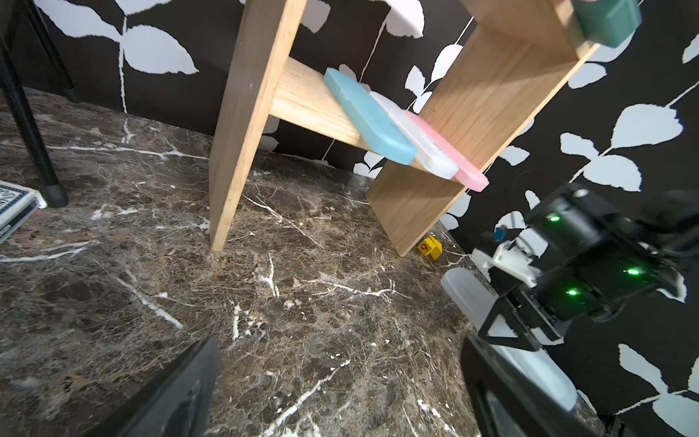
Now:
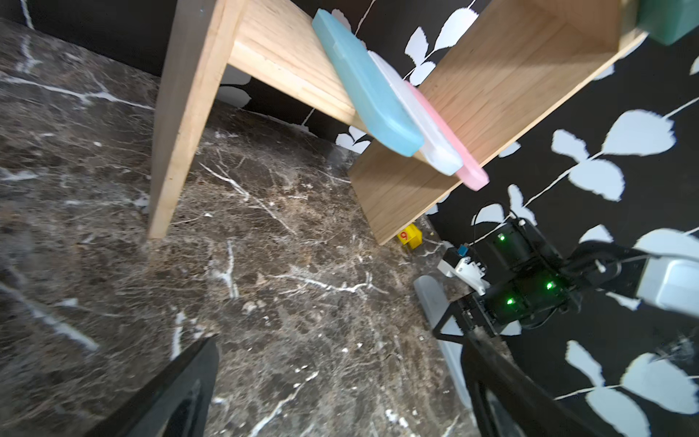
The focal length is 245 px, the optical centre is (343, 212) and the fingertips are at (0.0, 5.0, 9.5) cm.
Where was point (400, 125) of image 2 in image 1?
[396, 141]
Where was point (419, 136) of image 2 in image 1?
[412, 148]
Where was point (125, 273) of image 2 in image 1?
[196, 276]
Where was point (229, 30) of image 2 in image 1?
[270, 93]
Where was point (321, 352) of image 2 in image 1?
[352, 344]
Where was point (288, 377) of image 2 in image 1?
[324, 361]
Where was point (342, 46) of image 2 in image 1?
[347, 92]
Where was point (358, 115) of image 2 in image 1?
[362, 138]
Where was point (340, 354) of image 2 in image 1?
[369, 347]
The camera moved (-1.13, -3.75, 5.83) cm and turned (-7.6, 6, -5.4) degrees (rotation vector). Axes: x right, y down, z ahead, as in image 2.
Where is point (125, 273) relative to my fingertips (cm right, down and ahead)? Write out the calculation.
Match in image 1: (196, 276)
Lens distortion: small
Corrected for the turn = (196, 276) rotated by (7.6, -6, 5.4) degrees = (158, 230)
Parallax in y = 230 - 273 = -43 px
Pixels from centre = 230 - 212 = 18 px
Depth = (focal length * move down - pixels from centre * move ahead) / parallax = (245 * (-3.75) - 18 * 5.83) / (-43) = (-918.75 - 104.94) / (-43) = -1023.69 / (-43) = 23.8 cm
Right of the camera ~ -21.2 cm
Down from the camera ~ 5.5 cm
Offset = (right, down, depth) - fingertips = (-21.2, 5.5, 23.8) - (0.0, 5.0, 9.5) = (-21.2, 0.5, 14.3) cm
Between the fingers? no
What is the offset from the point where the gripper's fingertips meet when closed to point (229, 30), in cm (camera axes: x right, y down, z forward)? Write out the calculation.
Match in image 1: (270, 93)
Lens distortion: small
Corrected for the turn = (270, 93) rotated by (7.6, -6, 5.4) degrees = (248, 36)
Parallax in x = 248 - 229 = 19 px
Pixels from centre = 248 - 343 = -95 px
Depth = (focal length * move right - pixels from centre * move ahead) / parallax = (245 * (-1.13) - (-95) * 5.83) / 19 = (-276.85 - (-553.85)) / 19 = 277 / 19 = 14.6 cm
Right of the camera ~ -6.8 cm
Down from the camera ~ -10.1 cm
Offset = (right, down, depth) - fingertips = (-6.8, -10.1, 14.6) - (0.0, 5.0, 9.5) = (-6.8, -15.1, 5.1) cm
Between the fingers? no
